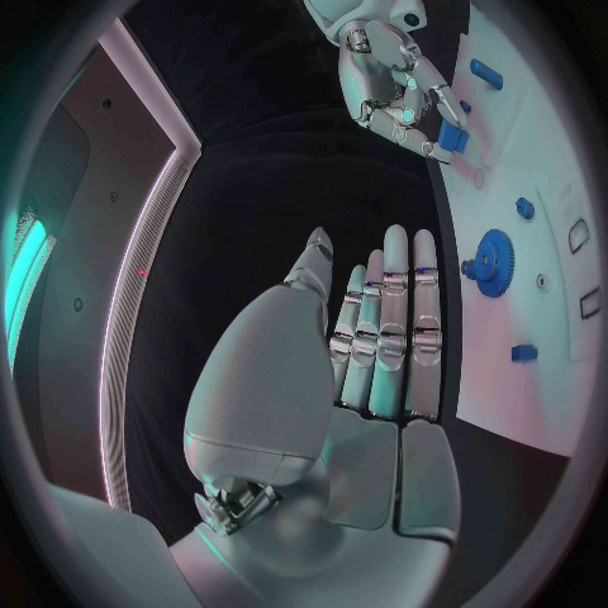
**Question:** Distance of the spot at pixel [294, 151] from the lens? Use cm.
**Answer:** 82.5

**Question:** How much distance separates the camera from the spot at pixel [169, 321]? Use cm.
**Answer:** 74.8

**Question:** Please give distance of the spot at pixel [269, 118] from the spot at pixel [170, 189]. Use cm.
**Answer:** 89.2

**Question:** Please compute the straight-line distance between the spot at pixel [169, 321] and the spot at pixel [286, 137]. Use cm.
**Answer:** 110.1

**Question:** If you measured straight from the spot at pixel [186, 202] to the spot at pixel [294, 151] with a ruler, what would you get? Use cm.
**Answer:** 83.5

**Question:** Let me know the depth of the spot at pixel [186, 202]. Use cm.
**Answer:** 100.2

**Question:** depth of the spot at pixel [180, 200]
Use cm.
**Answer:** 104.2

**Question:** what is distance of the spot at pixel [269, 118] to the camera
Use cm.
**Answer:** 101.3

